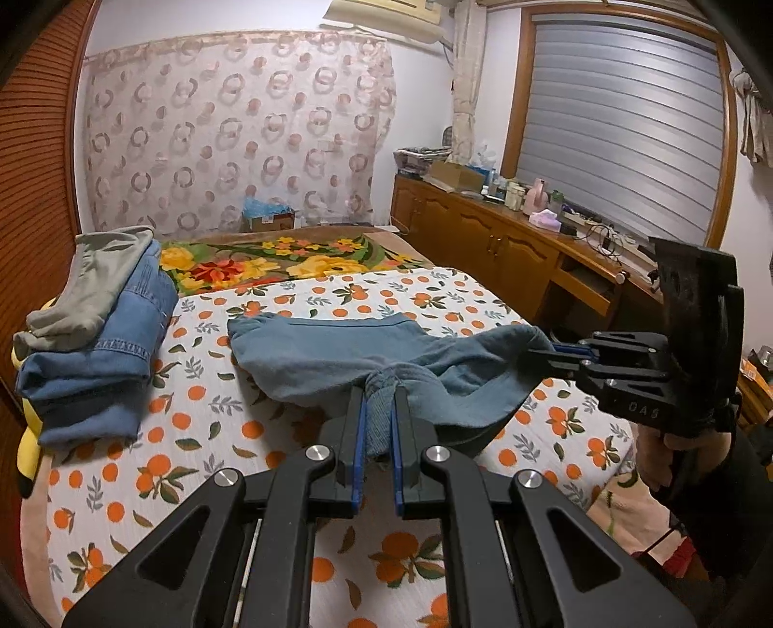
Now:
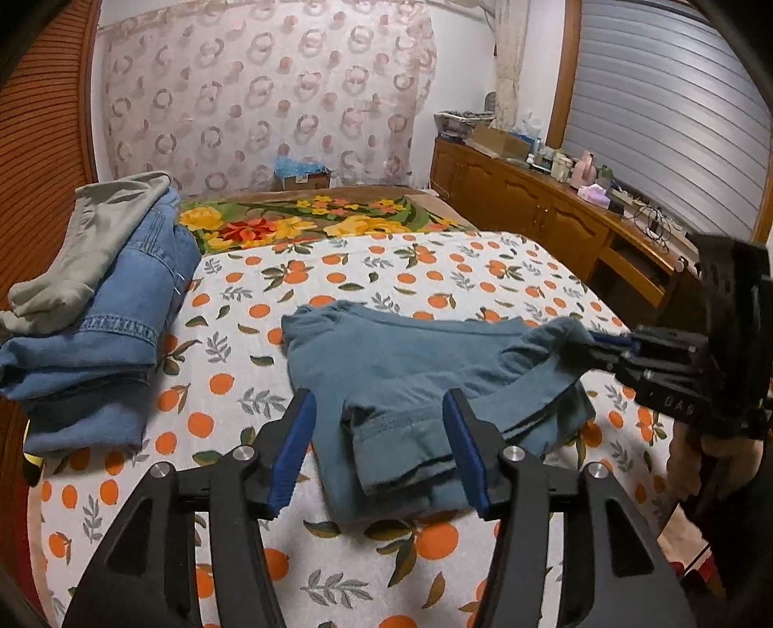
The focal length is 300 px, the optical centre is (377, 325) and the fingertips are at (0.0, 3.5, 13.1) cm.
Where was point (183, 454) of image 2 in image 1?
[169, 441]
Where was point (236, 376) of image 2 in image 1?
[207, 387]
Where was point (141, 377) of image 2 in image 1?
[138, 387]
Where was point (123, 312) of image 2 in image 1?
[126, 337]
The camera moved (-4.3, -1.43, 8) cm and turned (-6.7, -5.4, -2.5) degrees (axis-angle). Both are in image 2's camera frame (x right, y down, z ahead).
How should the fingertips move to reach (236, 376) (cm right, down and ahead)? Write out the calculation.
Match in image 1: (207, 387)
Lens distortion: too large to triangulate
Estimated depth ≈ 21.0 cm
Right of the camera ≈ -10.9 cm
Down from the camera ≈ 4.0 cm
Offset = (right, down, depth) - fingertips = (-10.9, 4.0, 21.0) - (0.0, 3.5, 13.1) = (-10.9, 0.5, 7.9) cm
If I closed now, would that point be between the fingertips? no
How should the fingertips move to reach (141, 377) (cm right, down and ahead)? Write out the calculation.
Match in image 1: (138, 387)
Lens distortion: too large to triangulate
Estimated depth ≈ 16.6 cm
Right of the camera ≈ -17.3 cm
Down from the camera ≈ 3.8 cm
Offset = (right, down, depth) - fingertips = (-17.3, 3.8, 16.6) - (0.0, 3.5, 13.1) = (-17.3, 0.3, 3.5) cm
If I closed now, would that point be between the fingertips? no
